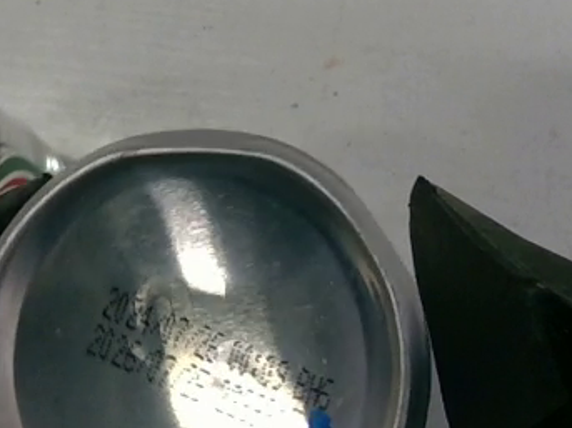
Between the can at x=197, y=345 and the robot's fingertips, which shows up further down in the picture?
The can at x=197, y=345.
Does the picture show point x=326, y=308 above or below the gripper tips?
Below.
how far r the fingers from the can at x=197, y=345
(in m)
0.053 m.
